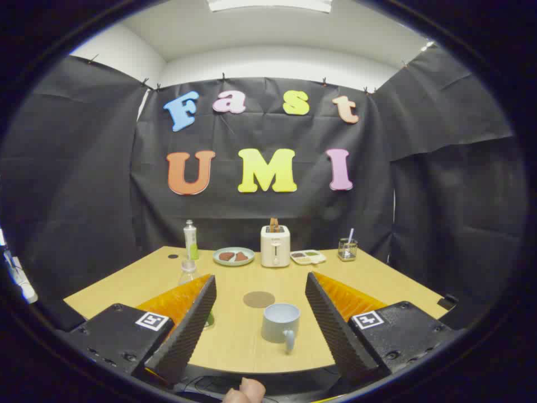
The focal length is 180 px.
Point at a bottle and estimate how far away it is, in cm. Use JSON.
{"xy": [191, 231], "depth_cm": 77.9}
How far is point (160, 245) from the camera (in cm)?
99.3
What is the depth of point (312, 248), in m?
1.039
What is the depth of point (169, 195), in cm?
99.9
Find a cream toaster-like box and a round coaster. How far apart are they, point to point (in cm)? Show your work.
Cream toaster-like box: at (273, 239), depth ≈ 71.5 cm
Round coaster: at (258, 298), depth ≈ 45.5 cm
Difference across the image ≈ 15.8 cm
Depth difference = 71.5 - 45.5 = 26.0 cm
Distance = sqrt(difference across the image^2 + depth difference^2) = sqrt(15.8^2 + 26.0^2) = 30.4 cm
